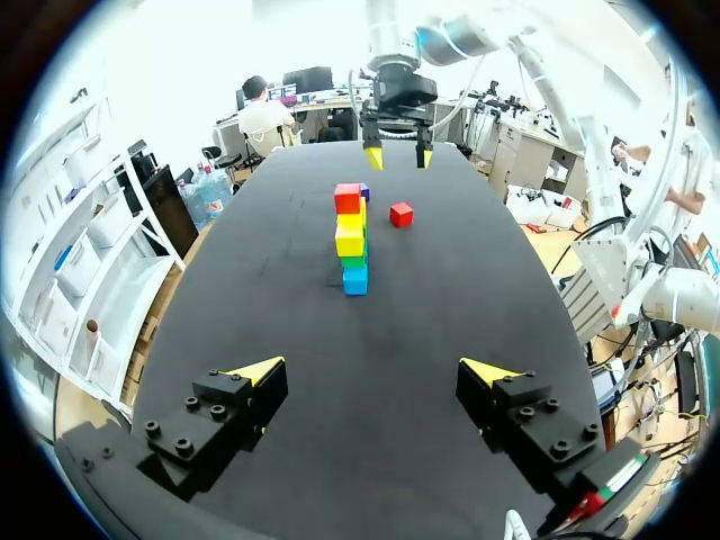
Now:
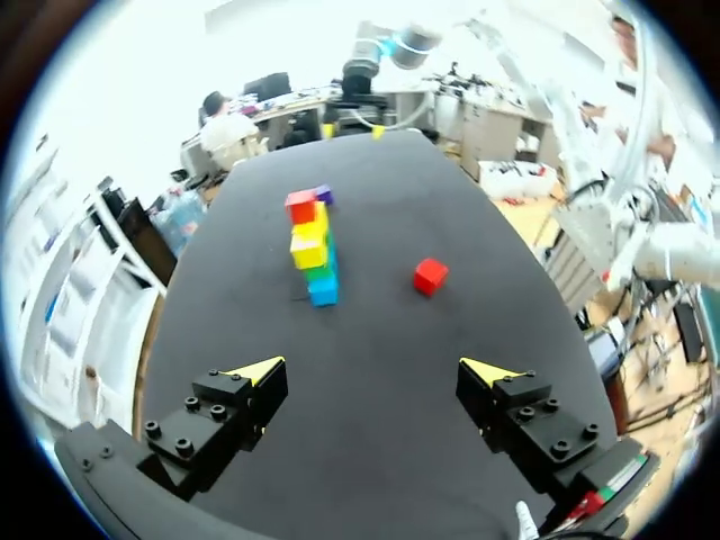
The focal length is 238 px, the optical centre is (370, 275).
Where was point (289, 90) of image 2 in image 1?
[331, 86]
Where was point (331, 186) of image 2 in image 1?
[368, 185]
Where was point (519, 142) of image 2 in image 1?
[548, 170]
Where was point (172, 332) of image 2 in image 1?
[192, 298]
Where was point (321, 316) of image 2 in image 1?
[347, 304]
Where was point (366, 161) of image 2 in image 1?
[403, 167]
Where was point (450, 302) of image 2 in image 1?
[470, 308]
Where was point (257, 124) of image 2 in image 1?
[293, 114]
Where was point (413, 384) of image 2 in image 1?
[427, 379]
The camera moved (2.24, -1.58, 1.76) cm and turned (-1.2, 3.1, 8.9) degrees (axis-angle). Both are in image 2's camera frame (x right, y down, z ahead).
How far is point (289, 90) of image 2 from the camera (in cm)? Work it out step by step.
Same point in image 1: (331, 86)
Lens distortion: too large to triangulate
Estimated depth ≈ 202.5 cm
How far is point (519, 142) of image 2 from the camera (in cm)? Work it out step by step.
Same point in image 1: (548, 170)
Lens distortion: too large to triangulate
Estimated depth ≈ 165.9 cm
